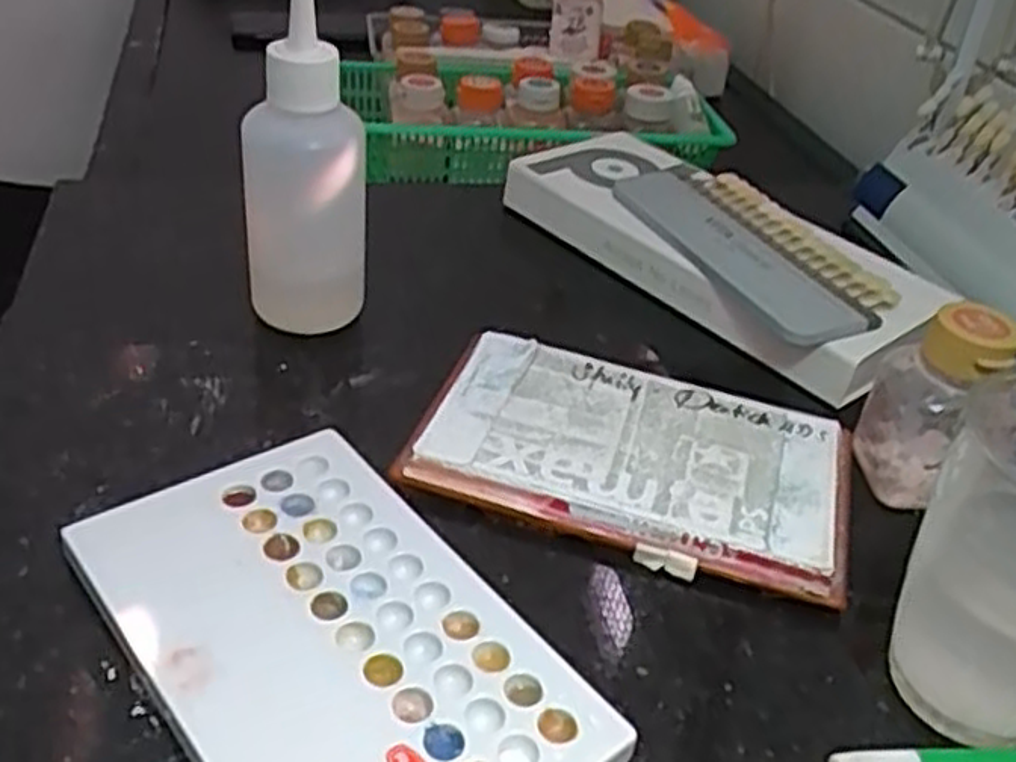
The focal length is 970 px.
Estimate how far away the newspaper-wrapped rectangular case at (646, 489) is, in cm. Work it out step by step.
Edges: (424, 412), (850, 527)
Actual span: about 15.9 cm
Apparent span = sqrt((850 - 424)^2 + (527 - 412)^2) = 441 px
Depth = focal length * actual span / apparent span = 970 * 15.9 / 441 = 35.0 cm
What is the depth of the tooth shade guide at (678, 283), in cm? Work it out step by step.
Edges: (511, 160), (887, 347)
Actual span: about 20.2 cm
Apparent span = sqrt((887 - 511)^2 + (347 - 160)^2) = 420 px
Depth = focal length * actual span / apparent span = 970 * 20.2 / 420 = 46.7 cm
